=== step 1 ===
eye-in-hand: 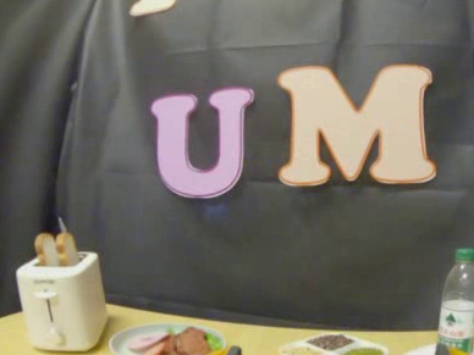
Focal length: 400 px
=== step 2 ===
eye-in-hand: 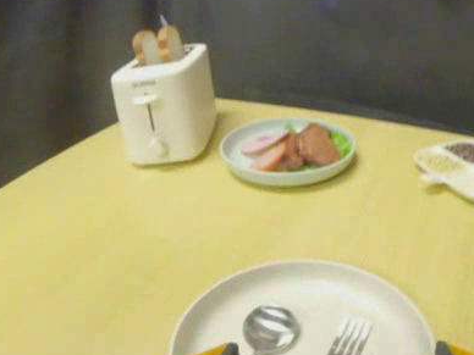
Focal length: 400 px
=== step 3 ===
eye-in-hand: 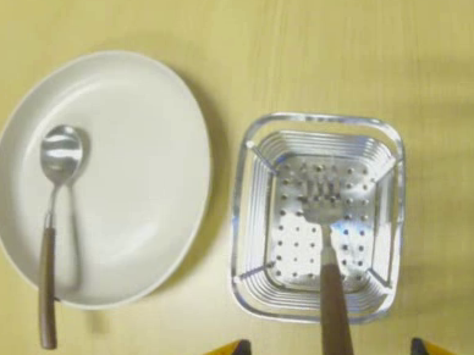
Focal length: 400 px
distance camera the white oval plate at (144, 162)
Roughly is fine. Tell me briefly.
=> 30 cm.
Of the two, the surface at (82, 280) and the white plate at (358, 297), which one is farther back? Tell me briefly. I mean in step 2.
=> The surface at (82, 280) sits farther back.
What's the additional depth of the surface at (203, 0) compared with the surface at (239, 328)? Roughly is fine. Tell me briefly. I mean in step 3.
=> The surface at (203, 0) is 6 cm farther back.
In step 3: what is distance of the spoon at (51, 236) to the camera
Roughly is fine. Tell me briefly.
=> 29 cm from the camera.
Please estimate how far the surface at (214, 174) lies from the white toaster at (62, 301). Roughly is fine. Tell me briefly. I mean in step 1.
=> I'd say 52 cm.
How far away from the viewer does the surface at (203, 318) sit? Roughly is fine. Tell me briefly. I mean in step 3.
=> 28 cm, roughly.
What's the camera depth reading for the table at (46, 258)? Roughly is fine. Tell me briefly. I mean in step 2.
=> About 45 cm.
